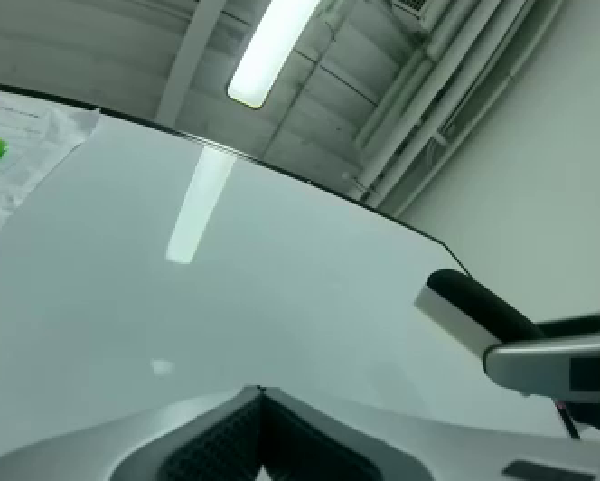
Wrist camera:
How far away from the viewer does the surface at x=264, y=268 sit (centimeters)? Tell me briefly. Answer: The camera is separated from the surface at x=264, y=268 by 24.9 centimeters.
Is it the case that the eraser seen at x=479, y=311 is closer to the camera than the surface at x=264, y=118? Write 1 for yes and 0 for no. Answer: 1
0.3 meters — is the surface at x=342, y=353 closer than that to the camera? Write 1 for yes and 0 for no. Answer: 1
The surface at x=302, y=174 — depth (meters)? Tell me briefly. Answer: The estimated depth of the surface at x=302, y=174 from the camera is 1.921 meters.
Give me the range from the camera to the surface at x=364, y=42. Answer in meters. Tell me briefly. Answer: In this image, the depth of the surface at x=364, y=42 is roughly 1.414 meters.
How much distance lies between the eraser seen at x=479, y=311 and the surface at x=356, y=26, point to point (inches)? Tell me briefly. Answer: As the crow flies, the eraser seen at x=479, y=311 to the surface at x=356, y=26 is 67.8 inches.
